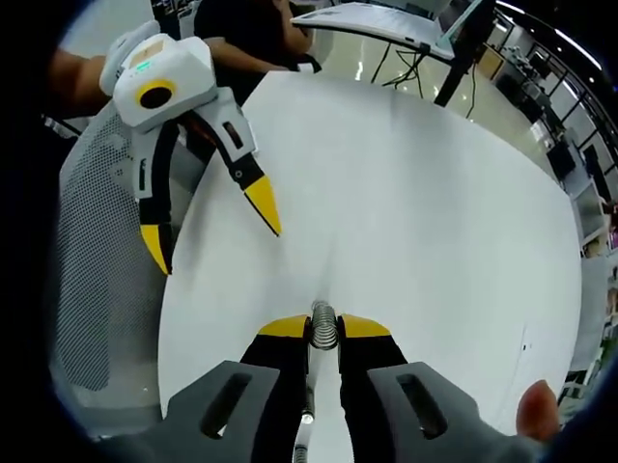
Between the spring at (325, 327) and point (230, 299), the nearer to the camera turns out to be the spring at (325, 327).
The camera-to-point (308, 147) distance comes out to 26 centimeters.
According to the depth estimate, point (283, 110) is 29 centimeters from the camera.
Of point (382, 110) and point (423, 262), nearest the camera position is point (423, 262).
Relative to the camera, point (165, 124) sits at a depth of 11 centimeters.
